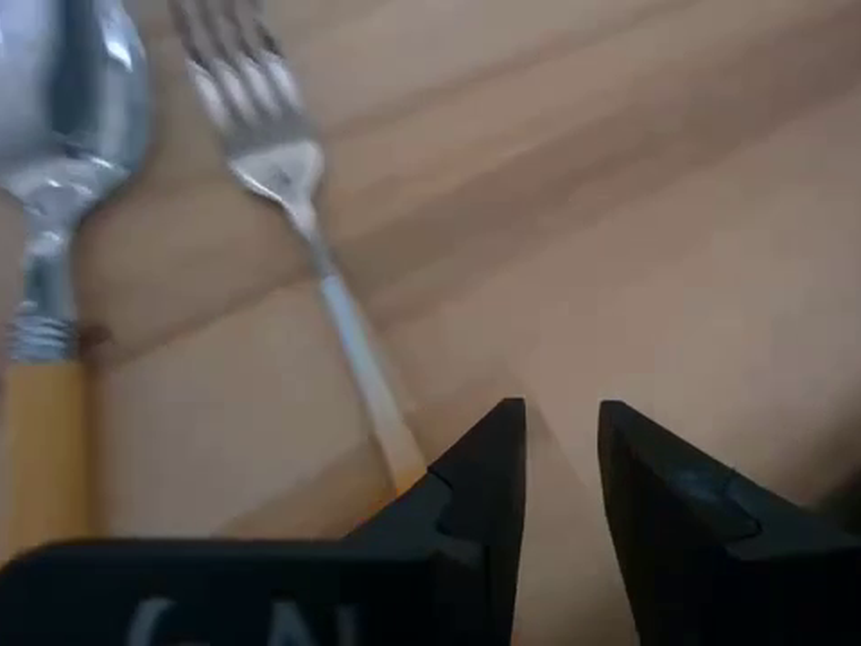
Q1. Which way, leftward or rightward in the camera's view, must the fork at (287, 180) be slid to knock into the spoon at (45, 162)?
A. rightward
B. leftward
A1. B

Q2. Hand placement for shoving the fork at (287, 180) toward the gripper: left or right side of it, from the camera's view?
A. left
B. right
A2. A

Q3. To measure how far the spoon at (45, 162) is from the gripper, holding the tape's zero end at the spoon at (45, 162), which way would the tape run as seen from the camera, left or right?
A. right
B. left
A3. A

